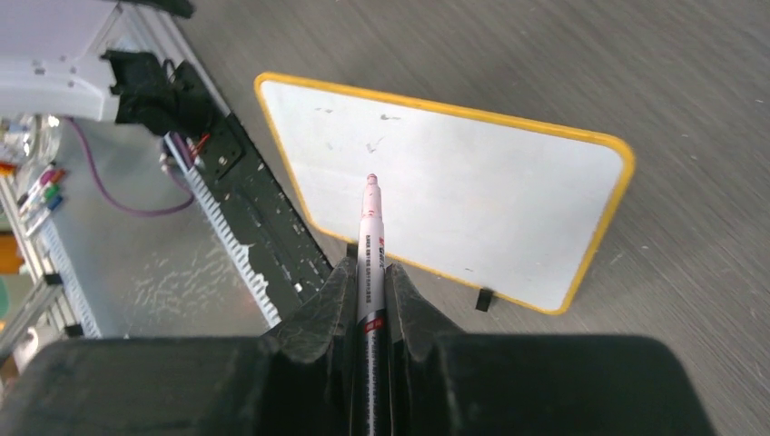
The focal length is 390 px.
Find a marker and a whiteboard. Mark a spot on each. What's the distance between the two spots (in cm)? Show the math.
Marker: pixel (57, 200), depth ≈ 75.4 cm
Whiteboard: pixel (504, 185), depth ≈ 28.8 cm
Offset across the image ≈ 71.8 cm
Depth offset = 75.4 − 28.8 = 46.6 cm
Straight-line distance = √(offset across the image² + depth offset²) = √(71.8² + 46.6²) = 85.6 cm
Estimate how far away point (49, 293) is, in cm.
74.6
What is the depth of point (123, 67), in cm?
46.8
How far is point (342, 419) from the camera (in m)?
0.082
